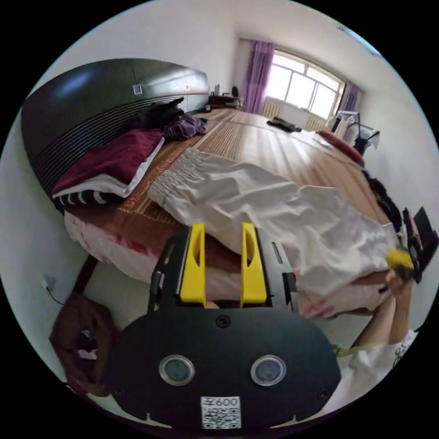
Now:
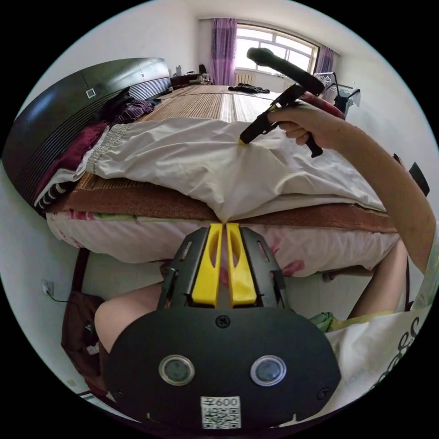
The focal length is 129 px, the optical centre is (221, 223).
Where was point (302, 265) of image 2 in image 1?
[331, 309]
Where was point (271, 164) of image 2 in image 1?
[329, 237]
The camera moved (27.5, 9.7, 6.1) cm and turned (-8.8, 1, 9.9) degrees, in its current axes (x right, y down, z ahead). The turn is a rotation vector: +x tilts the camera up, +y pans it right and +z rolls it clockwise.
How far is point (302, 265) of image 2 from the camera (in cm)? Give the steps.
Same point in image 1: (331, 309)
Lens distortion: too large to triangulate
Estimated depth ≈ 36.6 cm
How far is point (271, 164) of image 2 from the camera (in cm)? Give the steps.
Same point in image 1: (329, 237)
Lens distortion: too large to triangulate
Estimated depth ≈ 35.6 cm
